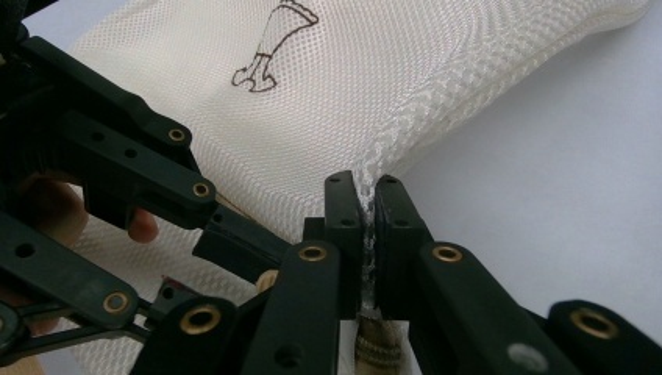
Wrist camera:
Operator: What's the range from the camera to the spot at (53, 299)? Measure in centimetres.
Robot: Roughly 9.1 centimetres.
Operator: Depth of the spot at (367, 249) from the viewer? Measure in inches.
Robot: Roughly 3.5 inches.
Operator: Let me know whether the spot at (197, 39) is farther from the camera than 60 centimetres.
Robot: No.
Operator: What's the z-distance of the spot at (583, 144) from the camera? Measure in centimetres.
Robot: Roughly 16.9 centimetres.
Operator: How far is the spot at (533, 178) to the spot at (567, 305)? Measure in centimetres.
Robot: Roughly 12.2 centimetres.
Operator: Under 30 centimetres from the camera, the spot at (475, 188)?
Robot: Yes.
